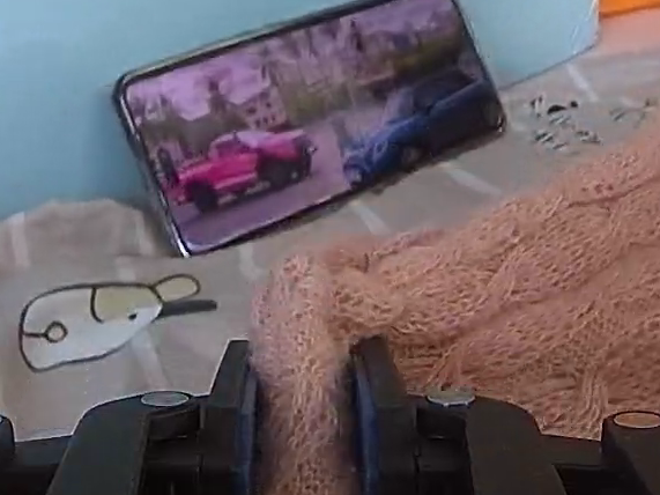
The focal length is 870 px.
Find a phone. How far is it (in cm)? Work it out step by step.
Location: (309, 118)
Endpoints: (278, 24), (343, 200)
Size in the image = sqrt((343 - 278)^2 + (200 - 24)^2) = 188 px
Actual size: about 7.5 cm
Depth = focal length * actual size / size in the image = 870 * 7.5 / 188 = 34.7 cm
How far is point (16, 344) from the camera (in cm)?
24.6
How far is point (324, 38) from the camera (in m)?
0.354
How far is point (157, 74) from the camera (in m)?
0.322
